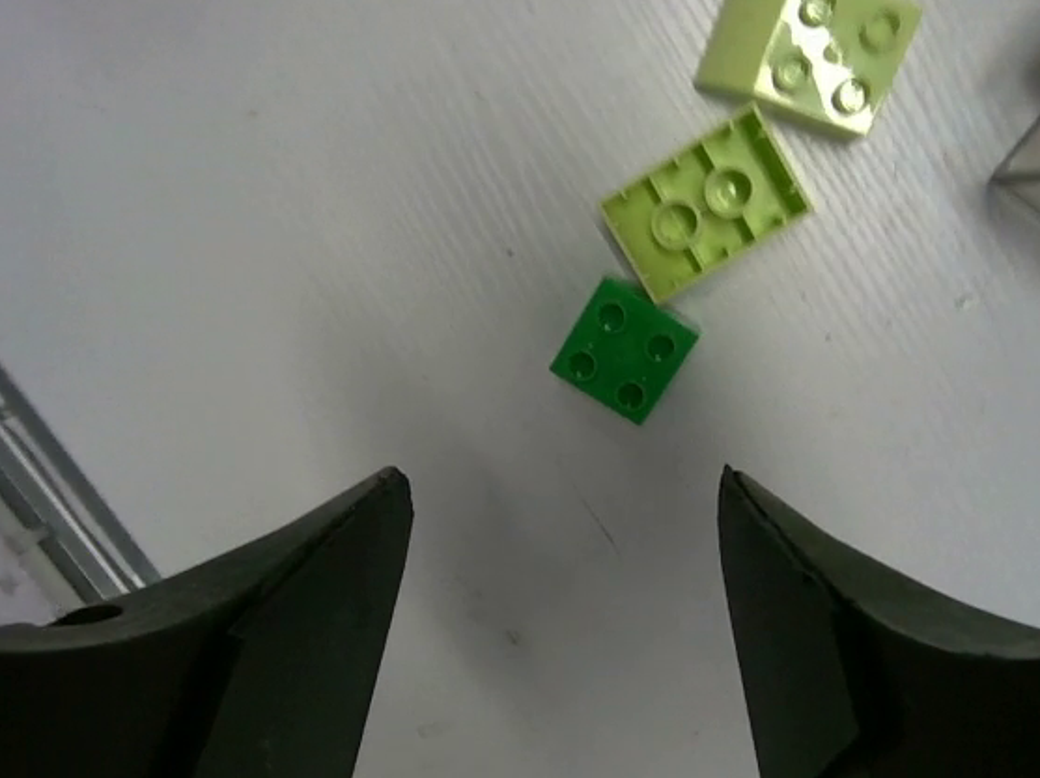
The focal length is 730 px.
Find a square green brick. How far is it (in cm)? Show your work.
Pixel: (811, 41)
Edge pixels: (719, 15), (893, 76)
Span in the image = sqrt((893 - 719)^2 + (76 - 15)^2) = 184 px
Actual span ≈ 4.8 cm
Depth = focal length * actual span / span in the image = 730 * 4.8 / 184 = 19.0 cm
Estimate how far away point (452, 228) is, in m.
0.222
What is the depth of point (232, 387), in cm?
24.7
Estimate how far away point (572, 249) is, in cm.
21.9
